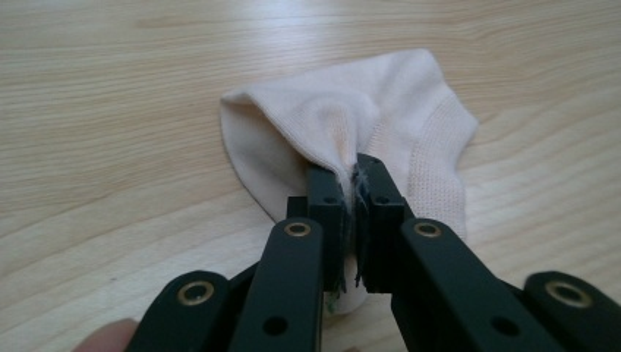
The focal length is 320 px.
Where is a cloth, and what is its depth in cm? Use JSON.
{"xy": [375, 106], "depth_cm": 11.8}
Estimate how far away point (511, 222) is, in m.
0.12
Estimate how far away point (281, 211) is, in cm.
10.1
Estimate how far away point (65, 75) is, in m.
0.14
